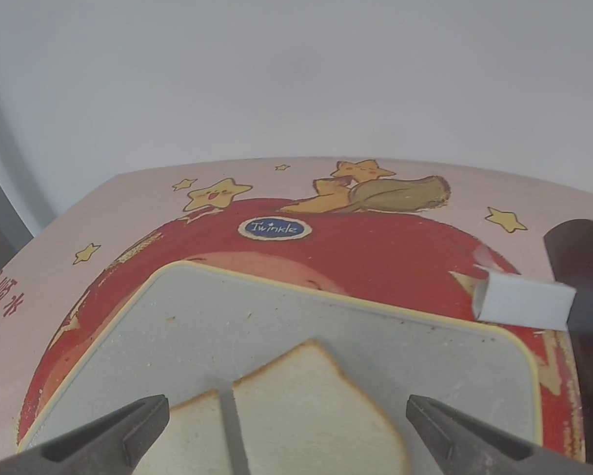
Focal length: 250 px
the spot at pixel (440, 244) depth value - 18.1 centimeters.
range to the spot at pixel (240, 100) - 33.5 centimeters.
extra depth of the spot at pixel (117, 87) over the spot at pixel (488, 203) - 13.2 centimeters.
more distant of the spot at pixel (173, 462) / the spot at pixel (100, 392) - The spot at pixel (100, 392).
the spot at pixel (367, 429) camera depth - 8.6 centimeters.
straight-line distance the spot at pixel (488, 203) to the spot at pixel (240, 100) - 33.0 centimeters.
